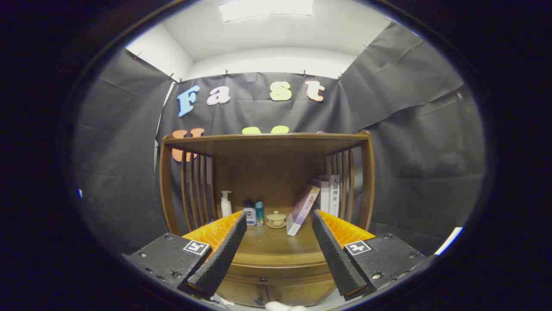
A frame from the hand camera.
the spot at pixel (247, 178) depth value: 60.3 cm
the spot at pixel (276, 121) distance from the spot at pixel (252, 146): 70.9 cm
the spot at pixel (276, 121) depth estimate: 102.3 cm
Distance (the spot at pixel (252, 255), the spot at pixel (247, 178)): 38.4 cm
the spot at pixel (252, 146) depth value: 37.3 cm
